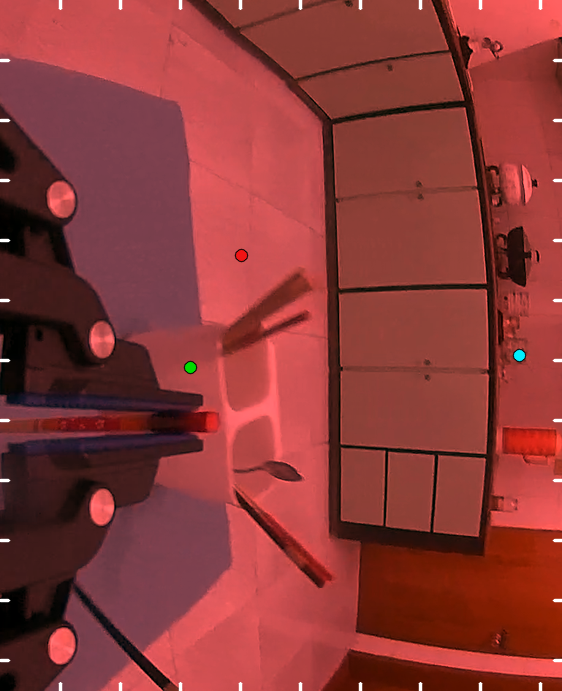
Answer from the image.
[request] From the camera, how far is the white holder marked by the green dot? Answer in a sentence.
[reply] Relative to the camera, the white holder marked by the green dot sits at a depth of 0.35 m.
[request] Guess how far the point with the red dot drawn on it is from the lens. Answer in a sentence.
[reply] The point with the red dot drawn on it lies at roughly 1.51 m from the camera.
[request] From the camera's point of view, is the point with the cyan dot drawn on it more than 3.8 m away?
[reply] No
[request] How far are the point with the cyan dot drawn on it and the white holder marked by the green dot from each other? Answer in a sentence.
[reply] Straight-line distance, the point with the cyan dot drawn on it to the white holder marked by the green dot: 1.85 m.
